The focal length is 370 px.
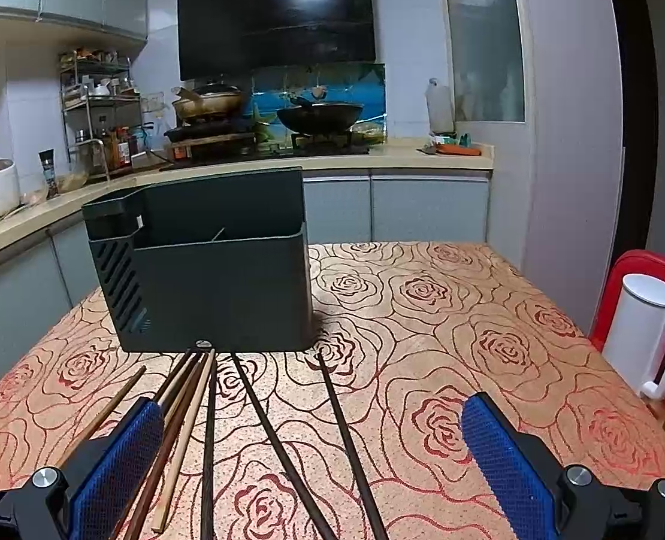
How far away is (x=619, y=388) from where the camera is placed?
24.8cm

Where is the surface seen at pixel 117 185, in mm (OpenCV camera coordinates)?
(-688, -286, 1031)

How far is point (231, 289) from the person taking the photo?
315 millimetres

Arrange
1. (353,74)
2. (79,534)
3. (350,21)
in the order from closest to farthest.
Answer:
(79,534)
(350,21)
(353,74)

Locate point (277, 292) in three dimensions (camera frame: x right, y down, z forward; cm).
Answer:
(-4.8, 1.9, 31.7)

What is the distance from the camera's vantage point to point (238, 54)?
133.7 cm

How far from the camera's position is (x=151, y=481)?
0.632 feet

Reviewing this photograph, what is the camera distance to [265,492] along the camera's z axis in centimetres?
19.6

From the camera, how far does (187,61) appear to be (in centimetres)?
134.5

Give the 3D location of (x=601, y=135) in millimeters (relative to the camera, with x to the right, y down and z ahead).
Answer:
(701, -364, 727)

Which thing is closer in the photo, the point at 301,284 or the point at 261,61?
the point at 301,284

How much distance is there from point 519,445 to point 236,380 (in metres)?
0.266

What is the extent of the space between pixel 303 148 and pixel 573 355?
3.970 ft

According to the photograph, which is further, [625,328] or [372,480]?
[625,328]

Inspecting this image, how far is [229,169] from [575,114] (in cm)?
101.4

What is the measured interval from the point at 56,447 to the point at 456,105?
1672 mm

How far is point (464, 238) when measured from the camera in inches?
45.18

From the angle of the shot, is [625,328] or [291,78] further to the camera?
[291,78]

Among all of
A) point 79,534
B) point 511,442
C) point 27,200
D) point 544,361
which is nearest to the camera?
point 79,534

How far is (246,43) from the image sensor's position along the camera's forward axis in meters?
1.317

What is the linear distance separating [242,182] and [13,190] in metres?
1.078

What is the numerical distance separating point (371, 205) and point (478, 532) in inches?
40.52

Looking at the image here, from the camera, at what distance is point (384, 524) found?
0.564 feet
